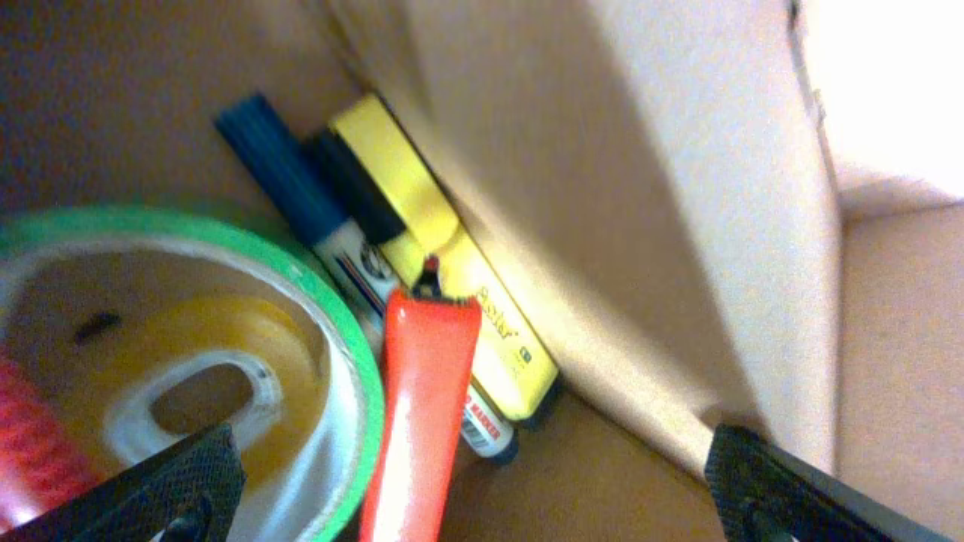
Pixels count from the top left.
Operator: How big is the sideways gap from the hand to the green-rimmed tape roll, and which way, in cm?
Robot: left: 6.9 cm
Operator: Approach-axis distance from fingertips to the green-rimmed tape roll, please. Report lengths in cm.
Robot: 0.9 cm
